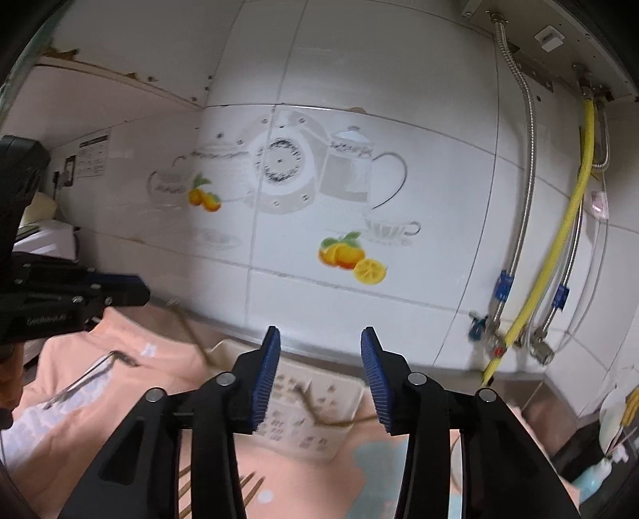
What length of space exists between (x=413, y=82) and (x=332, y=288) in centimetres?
33.2

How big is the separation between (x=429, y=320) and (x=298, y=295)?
0.208m

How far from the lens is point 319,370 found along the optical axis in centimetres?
29.9

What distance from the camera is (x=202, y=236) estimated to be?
1.194 ft

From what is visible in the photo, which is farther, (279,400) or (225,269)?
(225,269)

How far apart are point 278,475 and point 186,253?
379mm

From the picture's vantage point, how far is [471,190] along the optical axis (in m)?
0.286

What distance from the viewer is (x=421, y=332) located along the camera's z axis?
1.179ft

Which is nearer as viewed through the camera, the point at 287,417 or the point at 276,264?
the point at 287,417

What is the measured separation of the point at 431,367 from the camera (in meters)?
0.372

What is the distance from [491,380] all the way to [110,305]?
0.545m

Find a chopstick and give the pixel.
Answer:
[187, 327]

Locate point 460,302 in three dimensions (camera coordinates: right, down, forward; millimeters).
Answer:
(220, 48, 335)

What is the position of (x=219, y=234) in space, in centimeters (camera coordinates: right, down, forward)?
(-15.3, -5.9, 35.8)

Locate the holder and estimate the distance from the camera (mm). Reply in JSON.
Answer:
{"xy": [319, 408], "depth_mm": 306}

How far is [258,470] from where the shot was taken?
25.2 centimetres

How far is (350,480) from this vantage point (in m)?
0.257

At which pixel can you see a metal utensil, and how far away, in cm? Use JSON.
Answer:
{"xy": [124, 357], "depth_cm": 33.3}

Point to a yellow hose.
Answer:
[552, 255]

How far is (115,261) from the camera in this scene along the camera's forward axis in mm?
416

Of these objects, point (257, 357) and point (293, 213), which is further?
point (293, 213)
